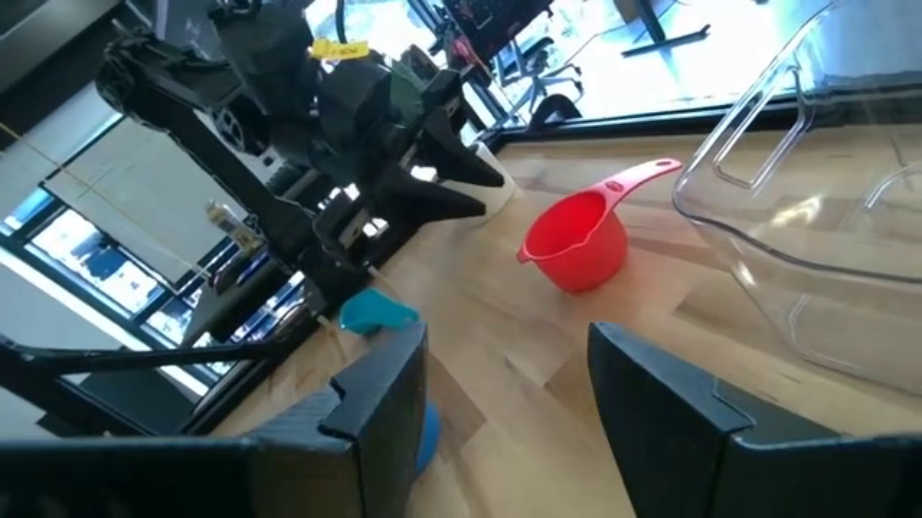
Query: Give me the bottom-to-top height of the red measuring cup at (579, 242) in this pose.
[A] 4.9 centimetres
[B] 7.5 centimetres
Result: A
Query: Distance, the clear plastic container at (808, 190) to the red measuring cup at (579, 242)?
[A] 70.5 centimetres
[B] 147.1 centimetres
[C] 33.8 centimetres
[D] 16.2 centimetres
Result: D
